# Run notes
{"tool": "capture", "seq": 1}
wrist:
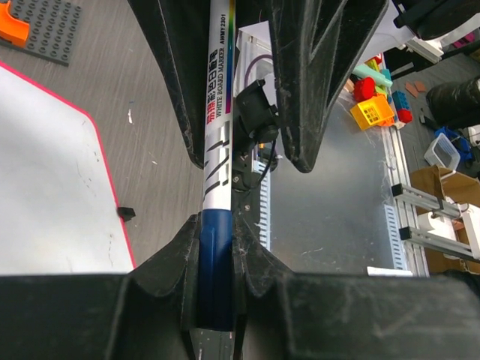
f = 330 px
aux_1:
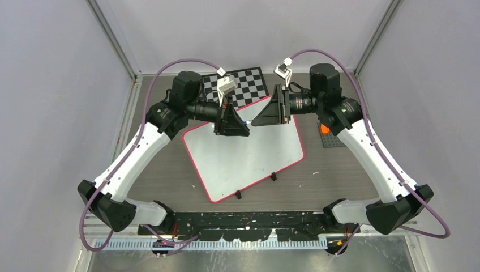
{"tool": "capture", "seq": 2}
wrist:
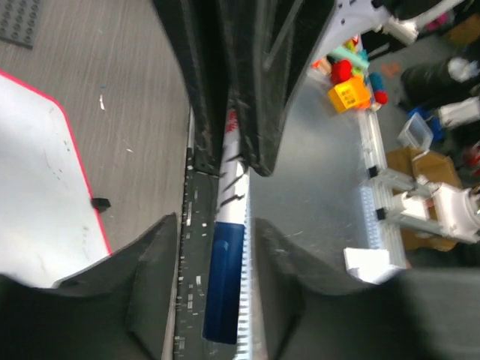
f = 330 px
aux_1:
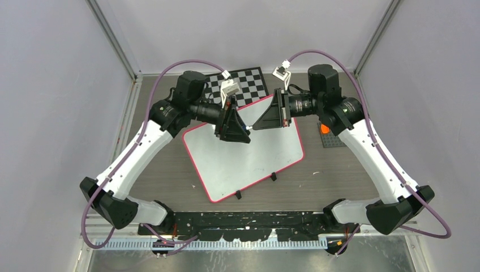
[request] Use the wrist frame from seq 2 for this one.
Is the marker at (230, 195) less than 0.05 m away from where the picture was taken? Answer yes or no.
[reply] no
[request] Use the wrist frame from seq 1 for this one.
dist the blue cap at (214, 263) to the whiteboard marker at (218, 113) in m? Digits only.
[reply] 0.054
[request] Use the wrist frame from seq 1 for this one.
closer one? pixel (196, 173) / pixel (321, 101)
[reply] pixel (321, 101)
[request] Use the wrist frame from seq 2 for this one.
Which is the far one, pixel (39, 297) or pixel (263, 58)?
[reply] pixel (263, 58)
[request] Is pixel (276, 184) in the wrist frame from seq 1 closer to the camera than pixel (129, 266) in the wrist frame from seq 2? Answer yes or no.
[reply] no
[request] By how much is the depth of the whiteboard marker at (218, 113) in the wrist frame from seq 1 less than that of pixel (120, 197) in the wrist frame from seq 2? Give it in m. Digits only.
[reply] 0.351
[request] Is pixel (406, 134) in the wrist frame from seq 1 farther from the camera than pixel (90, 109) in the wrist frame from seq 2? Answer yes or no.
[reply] yes
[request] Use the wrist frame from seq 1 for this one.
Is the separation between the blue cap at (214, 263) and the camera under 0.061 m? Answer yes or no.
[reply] no
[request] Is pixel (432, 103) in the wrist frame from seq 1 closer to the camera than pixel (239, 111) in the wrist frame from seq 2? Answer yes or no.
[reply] no
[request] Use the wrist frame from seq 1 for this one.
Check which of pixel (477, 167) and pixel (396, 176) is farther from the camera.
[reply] pixel (477, 167)
